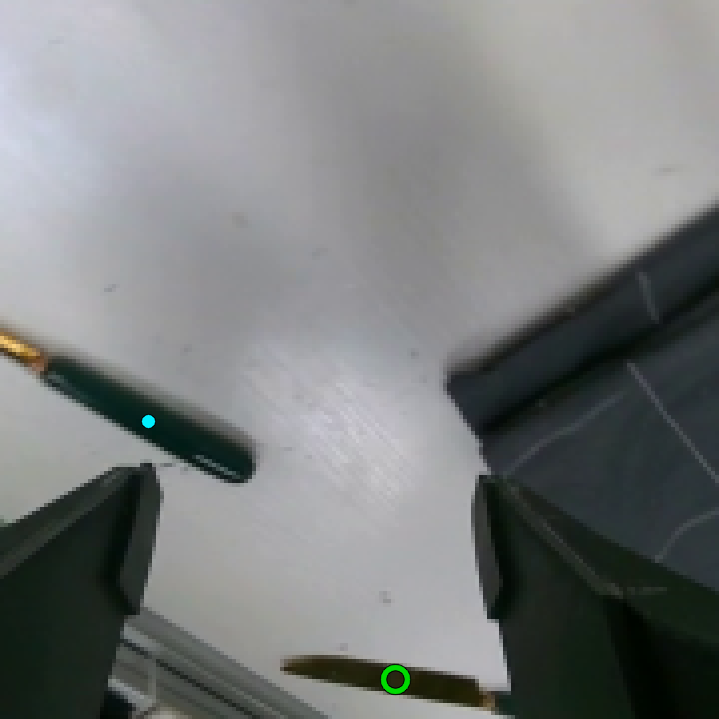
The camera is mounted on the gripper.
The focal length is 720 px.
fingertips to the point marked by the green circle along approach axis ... 0.04 meters
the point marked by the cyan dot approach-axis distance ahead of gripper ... 0.08 meters
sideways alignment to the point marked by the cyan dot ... 0.06 meters to the left
